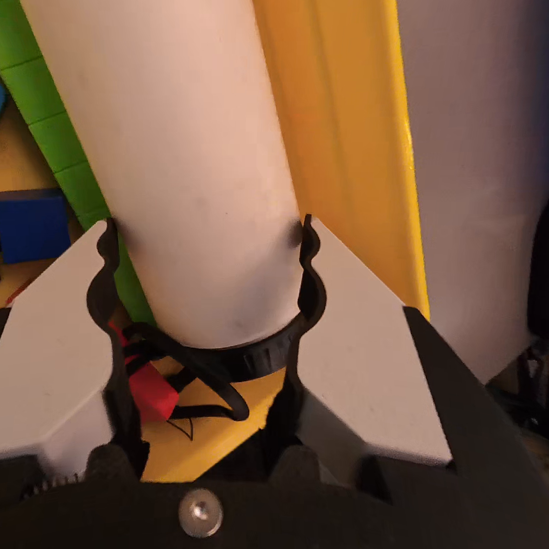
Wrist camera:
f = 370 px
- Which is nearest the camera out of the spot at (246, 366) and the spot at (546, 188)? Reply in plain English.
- Depth-wise, of the spot at (246, 366) and the spot at (546, 188), the nearer is the spot at (246, 366).
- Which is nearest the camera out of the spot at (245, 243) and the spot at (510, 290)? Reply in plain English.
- Depth-wise, of the spot at (245, 243) and the spot at (510, 290), the nearer is the spot at (245, 243).
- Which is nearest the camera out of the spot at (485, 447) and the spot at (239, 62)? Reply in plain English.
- Depth-wise, of the spot at (485, 447) and the spot at (239, 62), the nearer is the spot at (485, 447).
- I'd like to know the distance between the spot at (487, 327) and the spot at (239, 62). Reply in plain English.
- The segment joining the spot at (487, 327) and the spot at (239, 62) has a length of 0.427 m.
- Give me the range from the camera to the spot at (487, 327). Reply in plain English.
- In this image, the depth of the spot at (487, 327) is roughly 0.449 m.
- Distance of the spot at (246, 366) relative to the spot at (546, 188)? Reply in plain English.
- The distance separating the spot at (546, 188) and the spot at (246, 366) is roughly 0.416 m.
